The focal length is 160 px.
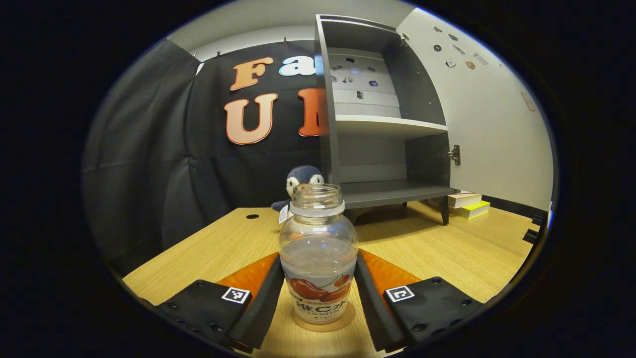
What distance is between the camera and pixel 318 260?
9.9 centimetres

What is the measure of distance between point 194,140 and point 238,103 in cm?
36.3

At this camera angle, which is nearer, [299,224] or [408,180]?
[299,224]

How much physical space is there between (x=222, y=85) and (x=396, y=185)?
116.3 cm

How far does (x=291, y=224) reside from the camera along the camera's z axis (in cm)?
11.6

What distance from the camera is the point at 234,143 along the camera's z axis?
2.495 feet

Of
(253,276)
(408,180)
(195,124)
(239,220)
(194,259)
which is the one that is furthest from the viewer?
(195,124)

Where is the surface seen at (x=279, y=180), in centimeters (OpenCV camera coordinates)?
(-18.3, -0.4, 78.3)

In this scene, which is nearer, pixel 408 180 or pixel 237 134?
pixel 408 180

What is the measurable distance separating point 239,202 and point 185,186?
1.150 ft

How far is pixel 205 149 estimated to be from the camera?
75.8 centimetres

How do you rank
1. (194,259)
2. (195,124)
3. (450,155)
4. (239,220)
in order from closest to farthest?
(194,259) → (450,155) → (239,220) → (195,124)

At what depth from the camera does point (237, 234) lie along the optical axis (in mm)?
455

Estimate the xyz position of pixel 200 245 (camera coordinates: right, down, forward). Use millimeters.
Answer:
(-341, 218, 340)

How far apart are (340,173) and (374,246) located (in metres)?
0.331

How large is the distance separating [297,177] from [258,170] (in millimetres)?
465

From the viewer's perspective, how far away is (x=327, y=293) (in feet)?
0.320

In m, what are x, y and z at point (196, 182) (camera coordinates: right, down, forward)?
(-0.693, 0.012, 0.725)

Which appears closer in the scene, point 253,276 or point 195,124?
point 253,276

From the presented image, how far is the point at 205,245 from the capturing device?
0.349 m

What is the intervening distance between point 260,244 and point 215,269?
164 millimetres

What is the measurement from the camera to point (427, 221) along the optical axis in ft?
1.414

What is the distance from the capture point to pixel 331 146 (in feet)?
1.040
